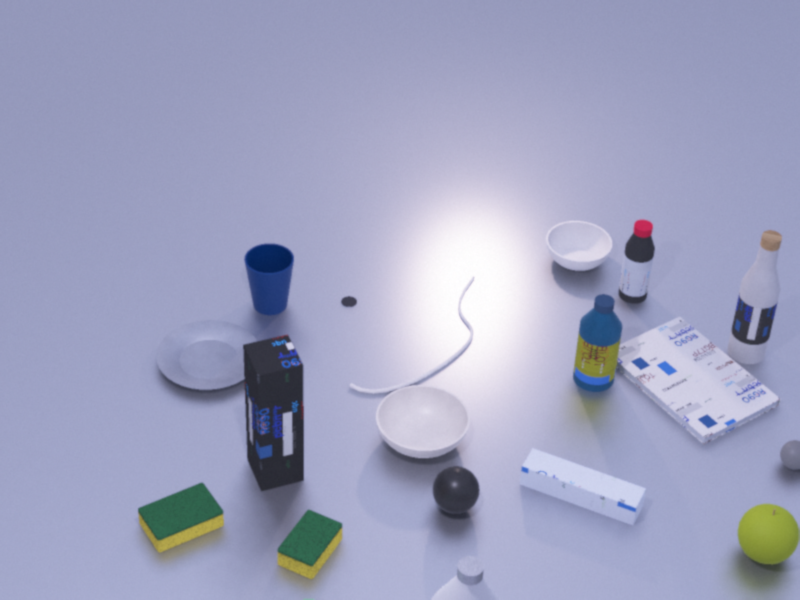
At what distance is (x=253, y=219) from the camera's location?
2870mm

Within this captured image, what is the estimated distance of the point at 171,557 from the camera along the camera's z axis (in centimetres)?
228.3

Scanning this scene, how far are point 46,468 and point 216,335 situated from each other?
1.193 feet

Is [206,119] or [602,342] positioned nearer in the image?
[602,342]

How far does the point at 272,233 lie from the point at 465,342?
16.55 inches

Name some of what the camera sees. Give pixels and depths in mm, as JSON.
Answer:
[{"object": "ball", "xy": [456, 490], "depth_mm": 2319}]

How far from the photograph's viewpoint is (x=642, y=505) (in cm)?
237.8

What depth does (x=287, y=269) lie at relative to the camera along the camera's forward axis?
8.597 ft

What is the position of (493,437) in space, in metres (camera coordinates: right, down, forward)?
(0.139, 0.204, 2.482)

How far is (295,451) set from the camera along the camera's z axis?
92.78 inches

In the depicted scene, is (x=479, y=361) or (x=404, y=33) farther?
(x=404, y=33)

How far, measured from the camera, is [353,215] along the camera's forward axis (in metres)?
2.888

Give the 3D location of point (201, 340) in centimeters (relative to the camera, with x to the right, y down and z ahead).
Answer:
(-31.1, 6.3, 262.0)

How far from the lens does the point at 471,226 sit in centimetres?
287.5

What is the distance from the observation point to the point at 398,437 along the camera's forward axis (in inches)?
97.21

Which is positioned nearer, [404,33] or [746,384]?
[746,384]

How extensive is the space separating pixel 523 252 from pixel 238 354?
21.19 inches

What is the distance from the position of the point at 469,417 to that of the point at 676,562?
14.46 inches
